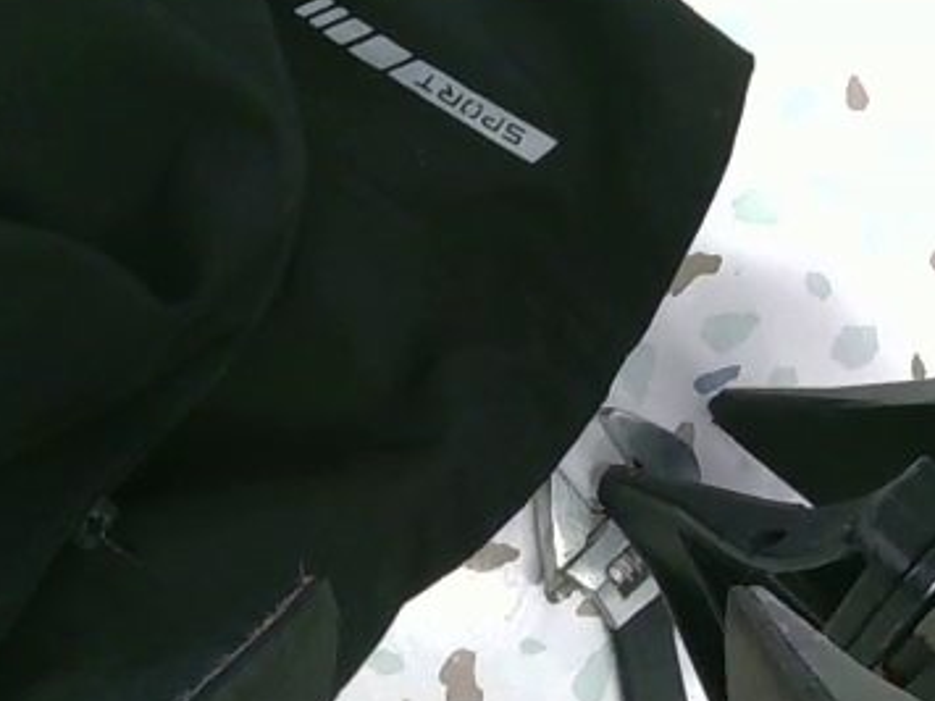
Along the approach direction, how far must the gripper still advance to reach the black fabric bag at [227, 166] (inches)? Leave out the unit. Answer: 2.5
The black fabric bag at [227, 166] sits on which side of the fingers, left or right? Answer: left
